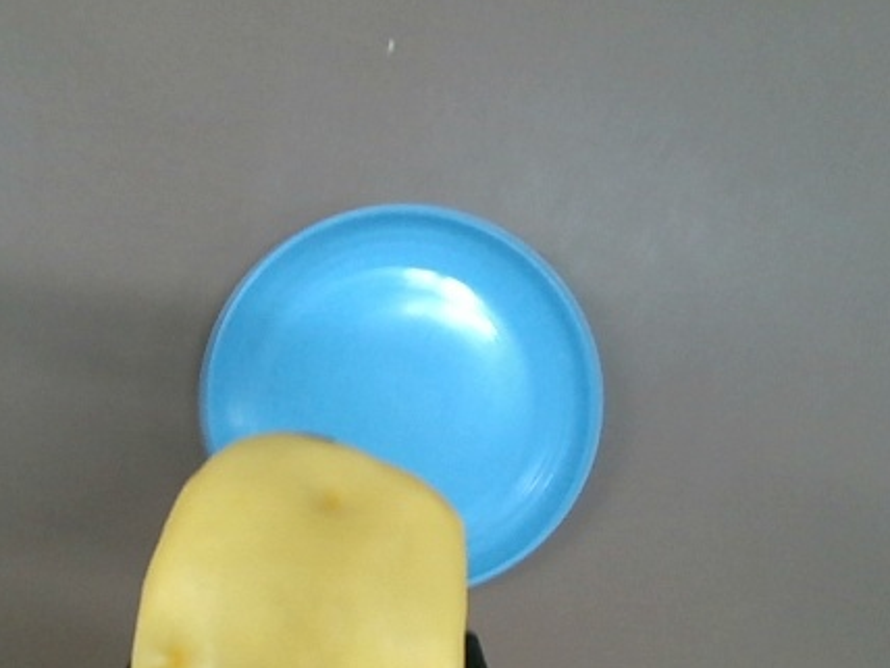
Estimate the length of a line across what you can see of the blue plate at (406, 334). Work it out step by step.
Actual size ~ 19.4 cm
Edges: (242, 281), (593, 461)
Apparent size = sqrt((593 - 242)**2 + (461 - 281)**2) = 394 px
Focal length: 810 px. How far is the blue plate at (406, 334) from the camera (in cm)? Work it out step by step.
Depth = focal length * actual size / apparent size = 810 * 19.4 / 394 = 39.9 cm
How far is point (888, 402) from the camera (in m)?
0.40
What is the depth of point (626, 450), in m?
0.41
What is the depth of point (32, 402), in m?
0.43
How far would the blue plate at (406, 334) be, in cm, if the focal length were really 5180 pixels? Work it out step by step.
Depth = focal length * actual size / apparent size = 5180 * 19.4 / 394 = 255.1 cm
